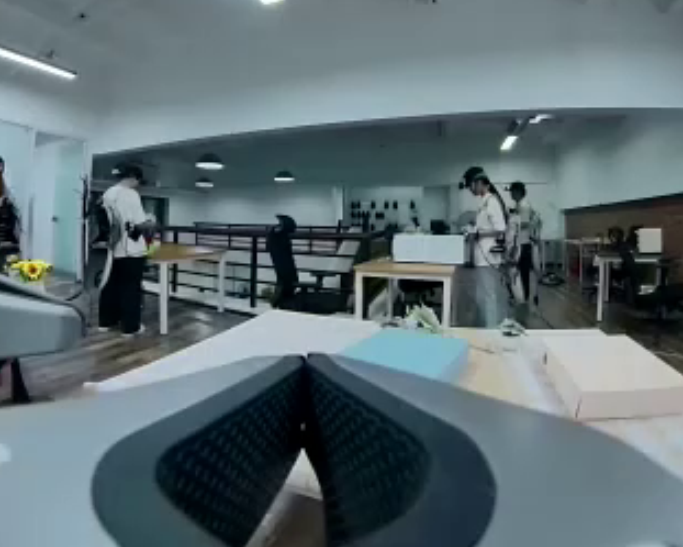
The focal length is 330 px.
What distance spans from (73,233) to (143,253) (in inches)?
119.92

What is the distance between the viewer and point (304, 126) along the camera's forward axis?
318.5 cm

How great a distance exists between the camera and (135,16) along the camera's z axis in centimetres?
279.4

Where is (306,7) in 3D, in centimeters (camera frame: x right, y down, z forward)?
(-34.0, -291.5, 290.1)

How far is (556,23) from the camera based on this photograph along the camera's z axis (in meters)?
2.267

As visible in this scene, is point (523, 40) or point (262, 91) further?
point (262, 91)

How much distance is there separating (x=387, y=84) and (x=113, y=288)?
3240 mm

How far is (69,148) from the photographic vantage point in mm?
4209

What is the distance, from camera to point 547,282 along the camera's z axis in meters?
5.531

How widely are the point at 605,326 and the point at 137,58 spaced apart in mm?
7072

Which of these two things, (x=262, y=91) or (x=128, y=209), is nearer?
(x=128, y=209)

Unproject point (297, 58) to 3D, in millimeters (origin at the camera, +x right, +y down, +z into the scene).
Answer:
(-448, -2314, 3068)

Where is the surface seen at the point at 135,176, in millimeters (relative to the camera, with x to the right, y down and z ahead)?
(-1936, -837, 2660)

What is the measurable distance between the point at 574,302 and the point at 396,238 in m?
3.055

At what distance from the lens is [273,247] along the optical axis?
104.17 inches

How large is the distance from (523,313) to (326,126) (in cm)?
322.5

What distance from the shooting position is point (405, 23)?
267.8cm

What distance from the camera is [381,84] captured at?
2.877 metres

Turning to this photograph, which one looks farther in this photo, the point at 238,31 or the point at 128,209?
the point at 238,31

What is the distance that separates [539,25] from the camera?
2324 mm

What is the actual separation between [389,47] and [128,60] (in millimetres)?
4128
